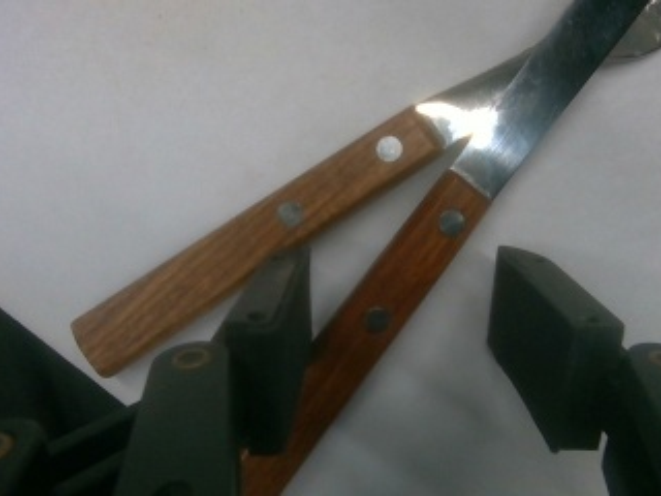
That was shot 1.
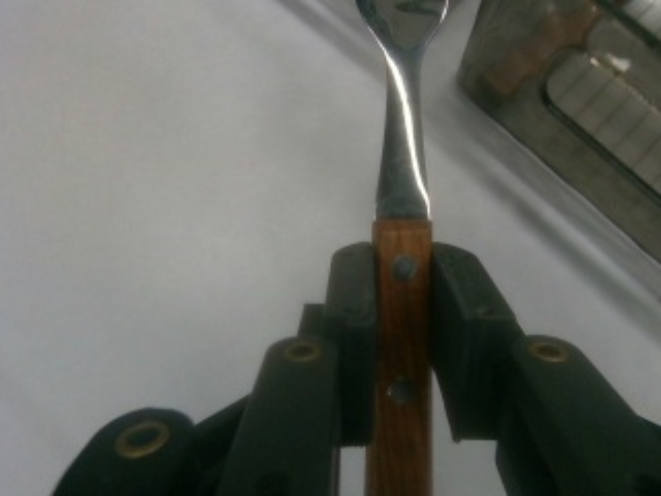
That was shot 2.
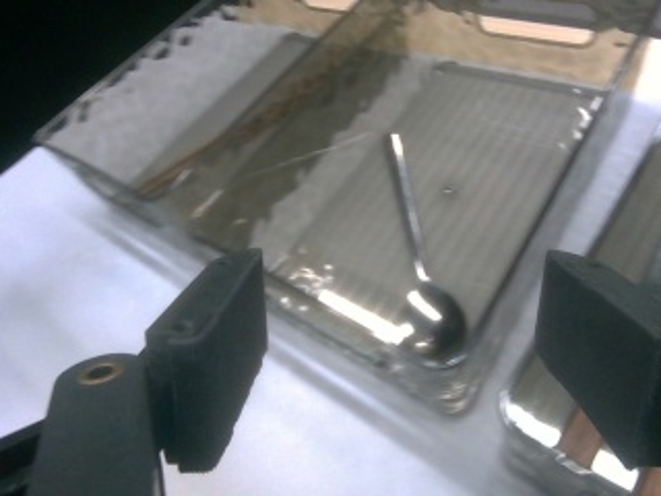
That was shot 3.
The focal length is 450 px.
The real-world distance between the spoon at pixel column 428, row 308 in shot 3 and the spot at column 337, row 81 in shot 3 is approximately 178 mm.
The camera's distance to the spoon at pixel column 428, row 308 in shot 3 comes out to 249 mm.
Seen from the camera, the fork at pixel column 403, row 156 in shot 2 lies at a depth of 88 mm.
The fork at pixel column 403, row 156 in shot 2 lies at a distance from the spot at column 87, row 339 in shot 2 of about 150 mm.
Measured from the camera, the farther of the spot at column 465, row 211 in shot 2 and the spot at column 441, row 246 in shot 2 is the spot at column 465, row 211 in shot 2.
